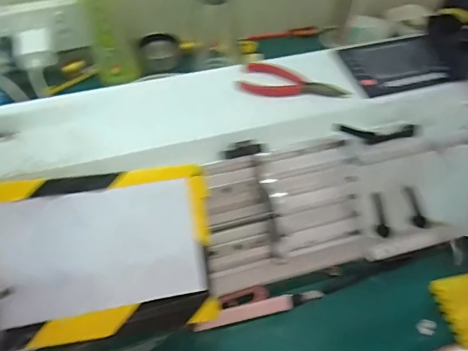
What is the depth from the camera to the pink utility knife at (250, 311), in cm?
45.3
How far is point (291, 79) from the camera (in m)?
0.479
